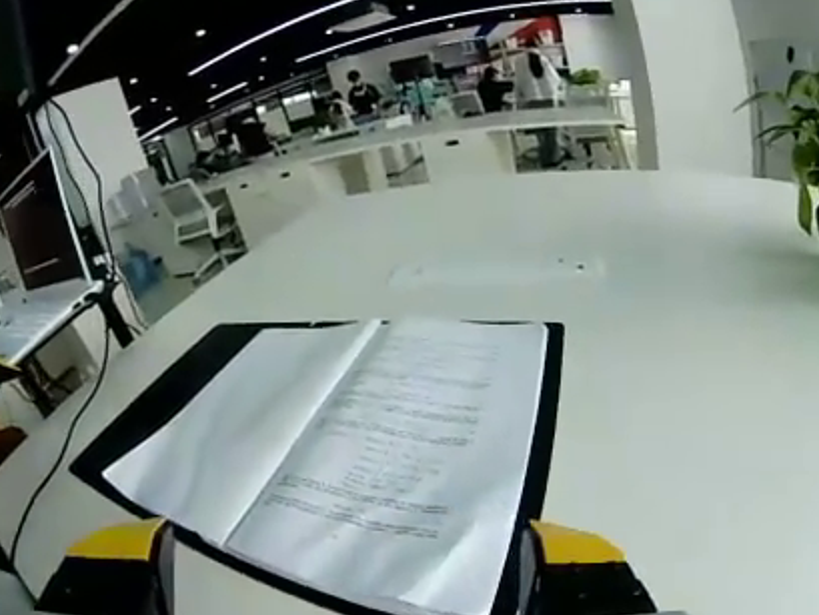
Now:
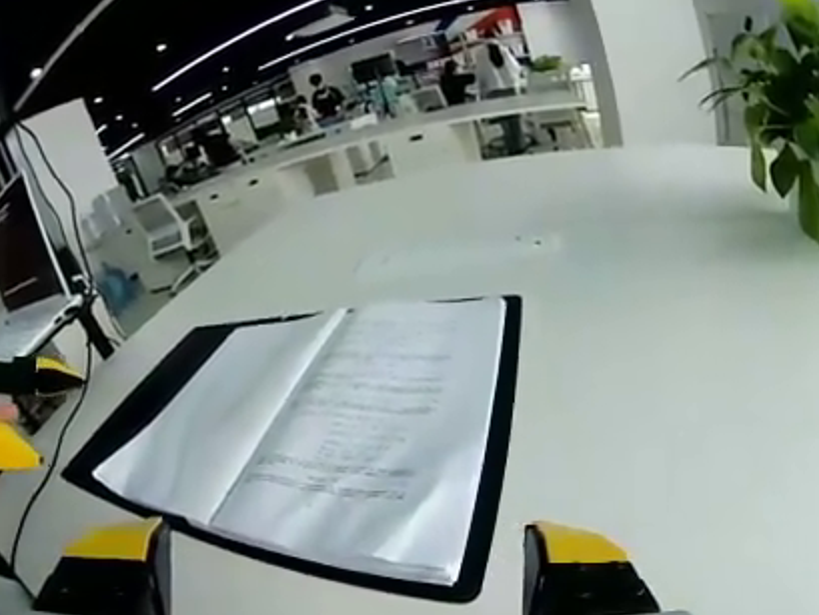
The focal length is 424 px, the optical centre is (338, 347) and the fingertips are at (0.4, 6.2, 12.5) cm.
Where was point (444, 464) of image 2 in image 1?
[480, 504]
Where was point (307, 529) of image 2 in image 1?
[331, 563]
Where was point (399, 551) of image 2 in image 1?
[427, 596]
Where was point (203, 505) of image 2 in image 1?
[218, 523]
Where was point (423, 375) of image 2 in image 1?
[461, 403]
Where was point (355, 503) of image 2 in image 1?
[383, 539]
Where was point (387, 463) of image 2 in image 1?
[419, 497]
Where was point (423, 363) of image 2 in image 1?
[461, 389]
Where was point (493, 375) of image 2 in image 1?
[533, 409]
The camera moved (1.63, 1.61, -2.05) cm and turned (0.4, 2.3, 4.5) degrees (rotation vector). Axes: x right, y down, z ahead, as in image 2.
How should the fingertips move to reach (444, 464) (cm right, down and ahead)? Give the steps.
Match in image 1: (480, 504)
Lens distortion: too large to triangulate
Estimated depth ≈ 26.2 cm
Right of the camera ≈ 6.9 cm
Down from the camera ≈ 7.6 cm
From the fingertips = (right, down, depth) − fingertips = (6.9, 7.6, 26.2) − (0.4, 6.2, 12.5) = (6.5, 1.4, 13.7) cm
Between the fingers? no
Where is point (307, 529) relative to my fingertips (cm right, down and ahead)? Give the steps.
Match in image 1: (331, 563)
Lens distortion: too large to triangulate
Estimated depth ≈ 25.7 cm
Right of the camera ≈ -2.0 cm
Down from the camera ≈ 11.8 cm
From the fingertips = (right, down, depth) − fingertips = (-2.0, 11.8, 25.7) − (0.4, 6.2, 12.5) = (-2.4, 5.6, 13.2) cm
Between the fingers? no
